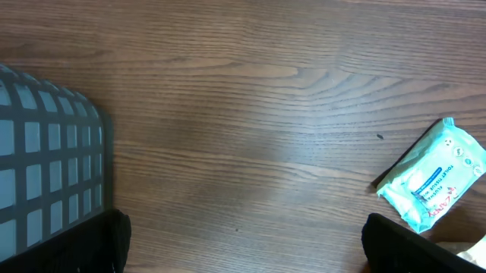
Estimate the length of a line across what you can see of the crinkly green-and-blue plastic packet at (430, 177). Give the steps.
Actual size ≈ 12.1 cm
Opposite edges: (398, 212), (471, 136)
Apparent size = √((471 - 398)² + (212 - 136)²) = 105 px
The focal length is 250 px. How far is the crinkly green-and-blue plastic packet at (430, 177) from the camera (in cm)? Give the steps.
Distance = focal length × actual size / apparent size = 250 × 12.1 / 105 = 28.8 cm
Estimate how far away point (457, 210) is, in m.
0.304
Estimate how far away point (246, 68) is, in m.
0.320
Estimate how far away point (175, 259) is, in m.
0.333
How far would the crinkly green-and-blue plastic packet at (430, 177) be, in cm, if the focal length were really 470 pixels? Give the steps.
Distance = focal length × actual size / apparent size = 470 × 12.1 / 105 = 54.2 cm
